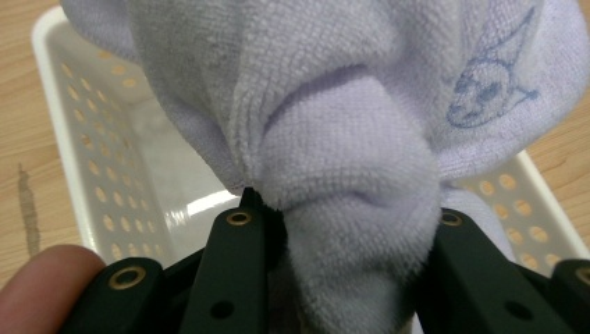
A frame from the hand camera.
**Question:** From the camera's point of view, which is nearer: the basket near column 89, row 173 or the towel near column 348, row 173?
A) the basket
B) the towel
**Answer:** B) the towel

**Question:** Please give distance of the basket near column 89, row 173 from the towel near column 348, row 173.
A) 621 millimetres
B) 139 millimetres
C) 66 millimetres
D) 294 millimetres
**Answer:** B) 139 millimetres

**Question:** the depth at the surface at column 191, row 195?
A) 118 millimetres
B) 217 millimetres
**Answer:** B) 217 millimetres

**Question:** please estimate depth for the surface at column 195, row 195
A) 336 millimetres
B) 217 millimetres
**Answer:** B) 217 millimetres

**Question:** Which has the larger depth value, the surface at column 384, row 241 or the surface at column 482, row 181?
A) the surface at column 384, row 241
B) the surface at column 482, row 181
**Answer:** B) the surface at column 482, row 181

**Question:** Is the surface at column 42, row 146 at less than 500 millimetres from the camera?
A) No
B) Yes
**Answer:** B) Yes

